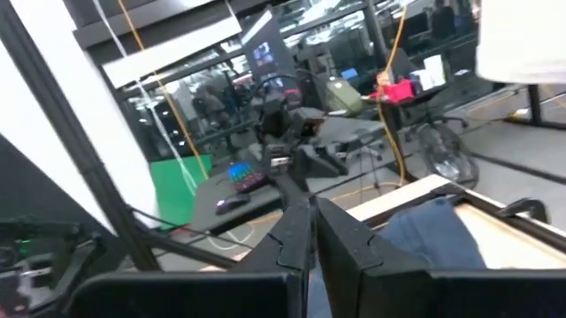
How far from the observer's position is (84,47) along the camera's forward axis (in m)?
2.852

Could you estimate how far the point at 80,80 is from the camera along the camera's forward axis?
2.832 metres

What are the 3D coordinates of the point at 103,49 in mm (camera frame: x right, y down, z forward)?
(-1948, -1168, 2981)

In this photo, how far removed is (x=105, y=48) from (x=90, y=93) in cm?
51.4

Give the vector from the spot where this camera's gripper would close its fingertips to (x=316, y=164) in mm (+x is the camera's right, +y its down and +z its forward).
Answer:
(38, -10, 369)

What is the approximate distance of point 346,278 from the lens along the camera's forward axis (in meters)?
0.068

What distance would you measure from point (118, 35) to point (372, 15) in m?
2.912

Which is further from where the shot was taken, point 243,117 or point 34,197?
point 243,117

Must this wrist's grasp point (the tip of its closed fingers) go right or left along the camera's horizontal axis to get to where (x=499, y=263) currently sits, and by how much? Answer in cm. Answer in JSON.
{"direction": "right", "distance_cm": 36.0}

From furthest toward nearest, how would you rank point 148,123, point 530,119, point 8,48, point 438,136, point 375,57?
point 375,57 > point 148,123 > point 530,119 > point 438,136 > point 8,48

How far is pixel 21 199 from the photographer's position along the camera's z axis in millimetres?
2174

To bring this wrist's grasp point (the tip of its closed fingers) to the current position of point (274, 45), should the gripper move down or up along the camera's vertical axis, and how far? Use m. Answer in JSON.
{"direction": "up", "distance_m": 0.435}

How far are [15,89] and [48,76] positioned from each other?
2.556 meters

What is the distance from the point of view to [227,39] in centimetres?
327.5

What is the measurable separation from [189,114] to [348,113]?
1.863 m

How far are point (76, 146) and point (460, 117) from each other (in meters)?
4.006

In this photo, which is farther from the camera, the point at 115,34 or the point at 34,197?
the point at 115,34

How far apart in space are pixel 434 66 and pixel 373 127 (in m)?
1.497

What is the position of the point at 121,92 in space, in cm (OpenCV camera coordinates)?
(-184.2, -74.7, 314.5)

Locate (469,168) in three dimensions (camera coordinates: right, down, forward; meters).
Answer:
(1.343, 0.066, 2.089)

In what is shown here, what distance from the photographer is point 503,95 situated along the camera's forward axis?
363.8 cm

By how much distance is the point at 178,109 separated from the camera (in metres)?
3.346

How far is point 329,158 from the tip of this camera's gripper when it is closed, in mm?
400

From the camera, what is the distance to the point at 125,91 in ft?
10.337

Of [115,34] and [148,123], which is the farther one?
[148,123]

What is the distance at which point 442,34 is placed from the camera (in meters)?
3.350

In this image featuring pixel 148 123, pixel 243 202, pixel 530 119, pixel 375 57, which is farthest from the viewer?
pixel 375 57
